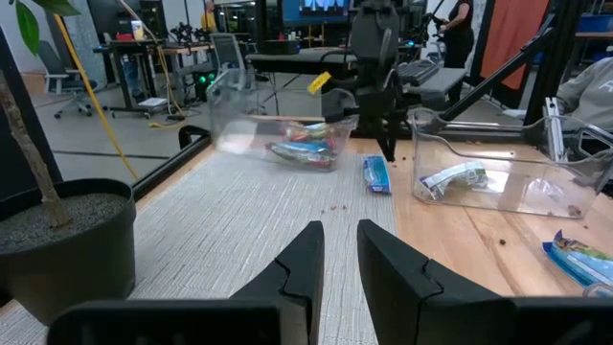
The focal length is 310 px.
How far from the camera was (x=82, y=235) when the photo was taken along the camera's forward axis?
237 millimetres

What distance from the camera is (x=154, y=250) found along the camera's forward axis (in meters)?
0.363

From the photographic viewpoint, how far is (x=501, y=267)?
0.336m

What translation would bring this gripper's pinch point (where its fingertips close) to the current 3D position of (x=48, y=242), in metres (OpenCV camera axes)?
(-0.200, 0.030, 0.113)

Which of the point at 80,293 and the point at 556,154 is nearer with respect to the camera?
the point at 80,293

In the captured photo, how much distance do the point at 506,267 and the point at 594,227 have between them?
17.4cm

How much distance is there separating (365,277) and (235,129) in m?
0.528

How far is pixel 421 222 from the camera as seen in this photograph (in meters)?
0.416

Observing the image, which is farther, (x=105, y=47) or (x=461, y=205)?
(x=105, y=47)

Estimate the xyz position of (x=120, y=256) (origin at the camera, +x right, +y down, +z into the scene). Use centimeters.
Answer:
(-17.1, 7.3, 27.9)

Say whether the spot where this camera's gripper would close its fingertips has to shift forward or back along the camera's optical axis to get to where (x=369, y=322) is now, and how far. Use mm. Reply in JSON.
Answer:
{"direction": "forward", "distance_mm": 164}

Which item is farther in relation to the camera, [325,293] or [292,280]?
[325,293]

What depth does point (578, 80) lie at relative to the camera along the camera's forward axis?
1.320m

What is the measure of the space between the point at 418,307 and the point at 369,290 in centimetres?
3.2

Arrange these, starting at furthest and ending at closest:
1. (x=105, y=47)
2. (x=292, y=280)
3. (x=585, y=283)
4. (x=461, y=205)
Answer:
(x=105, y=47) → (x=461, y=205) → (x=585, y=283) → (x=292, y=280)

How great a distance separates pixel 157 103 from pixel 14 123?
12.859 feet

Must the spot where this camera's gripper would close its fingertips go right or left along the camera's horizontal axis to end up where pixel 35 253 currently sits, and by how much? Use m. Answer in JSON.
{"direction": "left", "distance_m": 0.206}

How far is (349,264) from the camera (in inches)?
13.42

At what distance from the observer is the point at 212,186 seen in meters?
0.513

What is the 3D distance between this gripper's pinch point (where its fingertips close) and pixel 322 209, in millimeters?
339

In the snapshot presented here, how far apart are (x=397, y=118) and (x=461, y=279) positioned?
433mm

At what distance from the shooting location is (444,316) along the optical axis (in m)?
0.051

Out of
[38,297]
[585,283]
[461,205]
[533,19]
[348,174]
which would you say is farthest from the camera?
[533,19]

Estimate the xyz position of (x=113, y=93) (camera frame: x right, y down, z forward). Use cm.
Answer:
(-271.9, -114.2, 427.6)

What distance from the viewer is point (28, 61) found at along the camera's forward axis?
12.578 feet

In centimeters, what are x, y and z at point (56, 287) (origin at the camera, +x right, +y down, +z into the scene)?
(-20.0, 8.9, 24.3)

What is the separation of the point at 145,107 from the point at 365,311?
13.206ft
